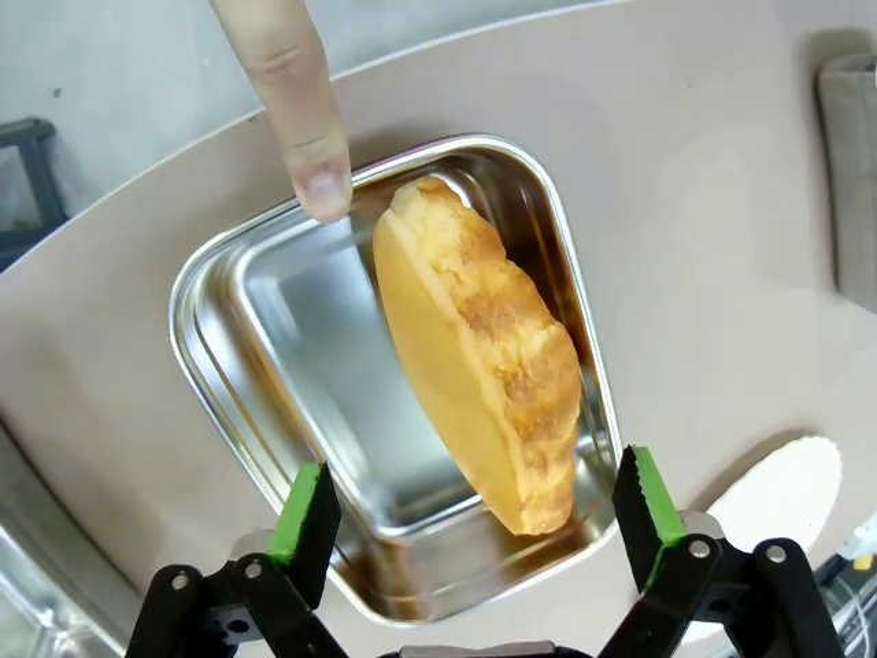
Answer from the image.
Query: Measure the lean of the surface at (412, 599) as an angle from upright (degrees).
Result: 13°
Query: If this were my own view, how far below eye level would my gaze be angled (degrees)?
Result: 67°
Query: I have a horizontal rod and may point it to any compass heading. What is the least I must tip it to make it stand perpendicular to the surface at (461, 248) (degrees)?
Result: 71°
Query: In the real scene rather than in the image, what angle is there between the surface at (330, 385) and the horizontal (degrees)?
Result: 2°
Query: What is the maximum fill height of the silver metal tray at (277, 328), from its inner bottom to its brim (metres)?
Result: 0.051 m
